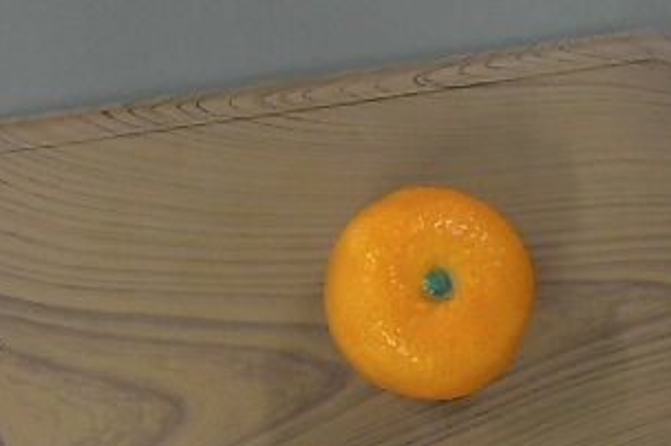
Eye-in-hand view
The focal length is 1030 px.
How wide is the orange at pixel x=429, y=288, for grasping purposes?
0.066 metres.
